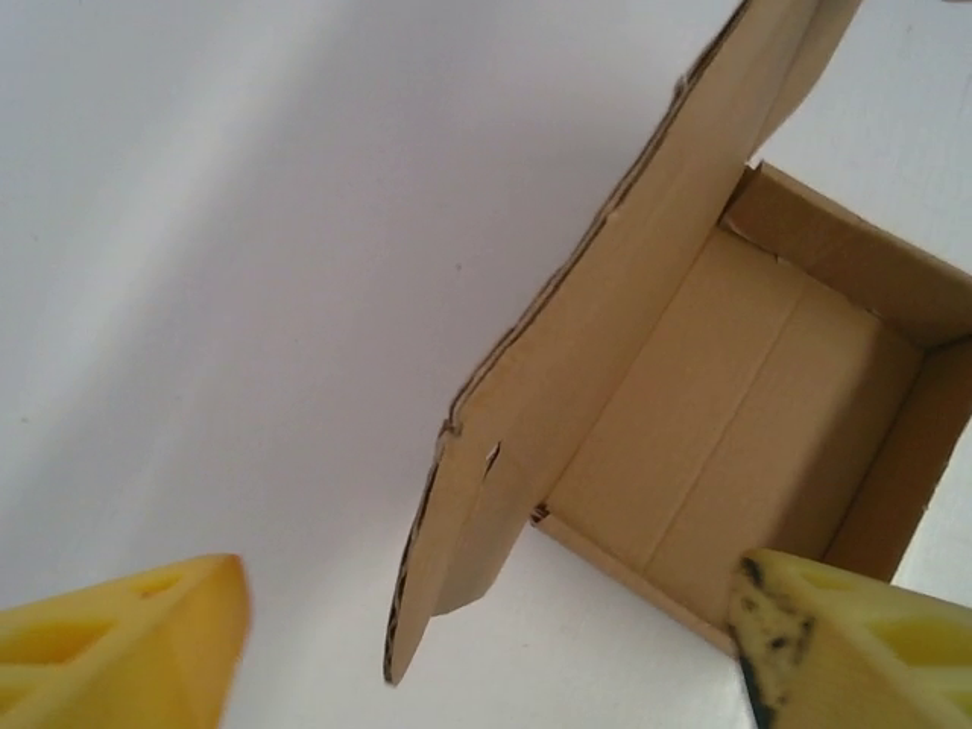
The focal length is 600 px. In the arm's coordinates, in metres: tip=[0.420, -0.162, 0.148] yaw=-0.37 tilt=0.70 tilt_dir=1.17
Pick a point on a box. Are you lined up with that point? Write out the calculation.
Box: at (737, 375)
Spot straight below the gripper: (485, 543)
Error right in the picture ≈ 0.103 m
Error up in the picture ≈ 0.064 m
Picture right, in the arm's axes = (cos(yaw), sin(yaw)) = (cos(-0.37), sin(-0.37)) = (0.932, -0.362)
Picture up, in the arm's axes = (-sin(yaw), cos(yaw)) = (0.362, 0.932)
Move = error right × picture right + error up × picture up = 0.103 × (0.932, -0.362) + 0.064 × (0.362, 0.932) = (0.119, 0.022) m
Goal = tip + move = (0.420, -0.162) + (0.119, 0.022) = (0.539, -0.140) m
Length of the move = √(0.119² + 0.022²) = 0.121 m
Lined up (within 0.02 m)? 0.121 ≥ 0.02, so no
